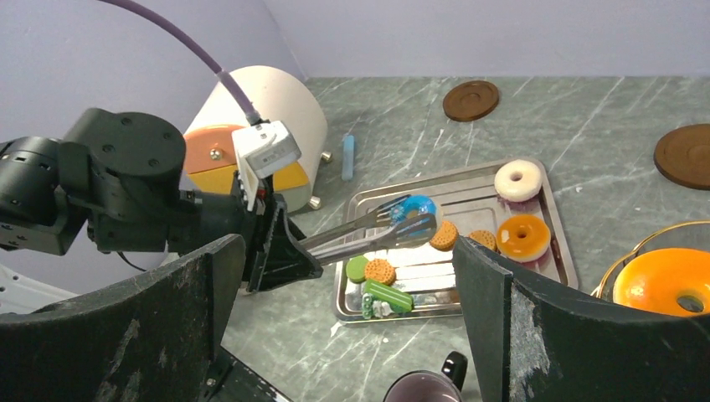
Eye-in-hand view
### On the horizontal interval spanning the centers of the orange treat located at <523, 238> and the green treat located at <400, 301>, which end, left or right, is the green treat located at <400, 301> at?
left

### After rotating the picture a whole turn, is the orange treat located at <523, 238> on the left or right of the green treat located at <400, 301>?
right

